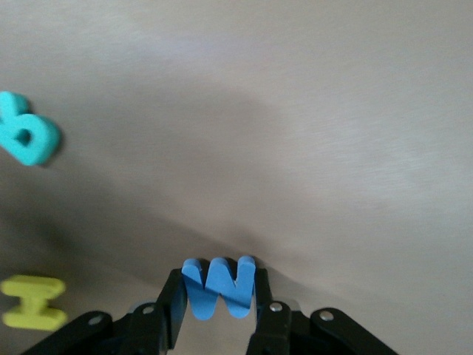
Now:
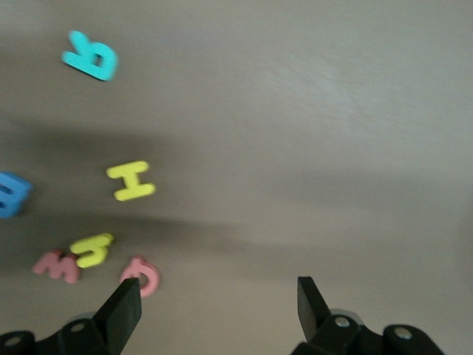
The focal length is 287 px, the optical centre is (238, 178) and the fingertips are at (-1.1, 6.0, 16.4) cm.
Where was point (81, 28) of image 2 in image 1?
[15, 88]
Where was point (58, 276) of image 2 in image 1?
out of view
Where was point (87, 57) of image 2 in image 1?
[11, 130]
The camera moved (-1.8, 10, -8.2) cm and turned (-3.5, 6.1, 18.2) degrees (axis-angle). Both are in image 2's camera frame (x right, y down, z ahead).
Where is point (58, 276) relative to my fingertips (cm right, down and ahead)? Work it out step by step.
In image 1: out of view, so can't triangulate
Depth ~ 24.9 cm
Right of the camera ~ -15.8 cm
Down from the camera ~ 8.6 cm
Offset = (right, down, depth) - fingertips = (-15.8, 8.6, 24.9) - (-1.1, 6.0, 16.4) = (-14.7, 2.6, 8.5) cm
If I closed now, would that point be between the fingertips? no
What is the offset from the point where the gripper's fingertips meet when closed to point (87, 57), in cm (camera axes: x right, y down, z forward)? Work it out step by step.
In image 1: (11, 130)
Lens distortion: small
With the camera's turn undone = (11, 130) rotated by (3.5, -6.1, -18.2) degrees = (-51, 193)
Parallax in x = -51 - 87 = -138 px
Pixels from centre = -51 - 238 = -289 px
Depth = (focal length * move right - pixels from centre * move ahead) / parallax = (287 * (-1.8) - (-289) * (-8.2)) / (-138) = (-516.6 - 2369.8) / (-138) = -2886.4 / (-138) = 20.9 cm
Right of the camera = (x - centre x) * depth / focal length = (87 - 238) * 20.9 / 287 = -11.0 cm
Down from the camera = (y - centre y) * depth / focal length = (57 - 178) * 20.9 / 287 = -8.8 cm
Offset = (right, down, depth) - fingertips = (-11.0, -8.8, 20.9) - (-1.1, 6.0, 16.4) = (-9.9, -14.8, 4.5) cm
If I closed now, would that point be between the fingertips? no
